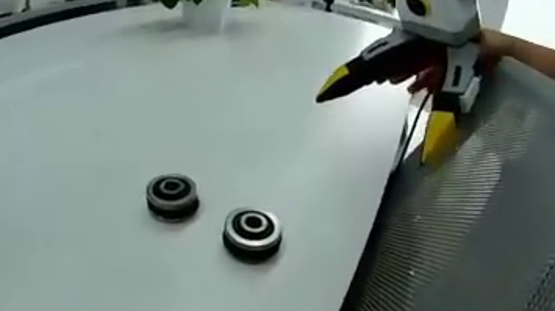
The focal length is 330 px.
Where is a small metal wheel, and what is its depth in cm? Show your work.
Position in the image: (254, 233)
Endpoints: (225, 231), (280, 240)
Apparent size = sqrt((280 - 225)^2 + (240 - 231)^2) = 56 px
Physical size ≈ 4.0 cm
Distance from the camera = focal length * physical size / apparent size = 330 * 4.0 / 56 = 23.6 cm
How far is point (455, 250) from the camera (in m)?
0.208
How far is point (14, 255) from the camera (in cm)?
19.1
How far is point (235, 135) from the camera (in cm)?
38.1
